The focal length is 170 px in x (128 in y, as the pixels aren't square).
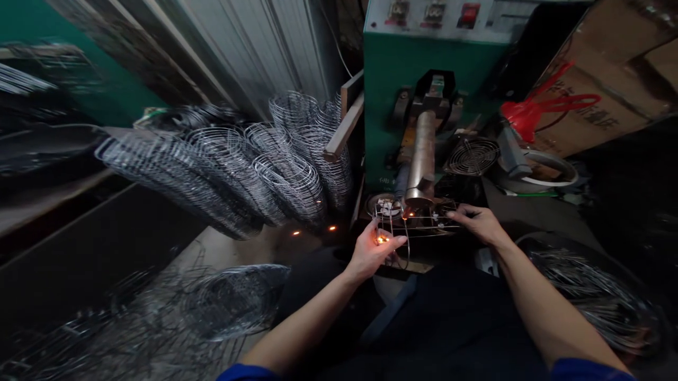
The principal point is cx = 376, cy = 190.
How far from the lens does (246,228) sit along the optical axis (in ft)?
3.105

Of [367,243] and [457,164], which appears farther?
[457,164]

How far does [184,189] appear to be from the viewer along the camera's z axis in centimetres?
58.5

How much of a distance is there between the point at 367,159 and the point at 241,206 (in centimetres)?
72.2

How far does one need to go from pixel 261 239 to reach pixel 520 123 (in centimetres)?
134.8

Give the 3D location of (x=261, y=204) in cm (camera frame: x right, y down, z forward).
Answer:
(-54.5, 9.0, 78.7)

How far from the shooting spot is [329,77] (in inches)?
35.84

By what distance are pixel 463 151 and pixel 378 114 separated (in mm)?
290

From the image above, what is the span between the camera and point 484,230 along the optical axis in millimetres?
318

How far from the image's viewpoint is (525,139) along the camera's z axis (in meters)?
0.479

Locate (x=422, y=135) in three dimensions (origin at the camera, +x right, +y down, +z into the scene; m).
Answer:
(0.089, -0.138, 0.318)

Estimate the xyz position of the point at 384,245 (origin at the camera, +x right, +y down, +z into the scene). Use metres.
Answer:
(0.015, 0.135, 0.305)

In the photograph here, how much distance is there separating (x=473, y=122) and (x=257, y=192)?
0.852 meters

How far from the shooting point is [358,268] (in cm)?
28.0

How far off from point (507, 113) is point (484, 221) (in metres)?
0.413

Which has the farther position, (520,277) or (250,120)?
(250,120)

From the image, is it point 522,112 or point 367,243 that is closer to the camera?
point 367,243

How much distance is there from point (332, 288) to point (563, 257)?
2.510ft

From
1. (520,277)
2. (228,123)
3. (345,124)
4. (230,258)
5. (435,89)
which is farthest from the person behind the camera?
(228,123)

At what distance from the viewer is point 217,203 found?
73.6 cm

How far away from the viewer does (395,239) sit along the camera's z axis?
12.13 inches

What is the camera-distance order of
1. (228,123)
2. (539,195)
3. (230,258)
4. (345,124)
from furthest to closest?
(228,123) → (230,258) → (539,195) → (345,124)

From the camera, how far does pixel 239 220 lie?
2.903 ft
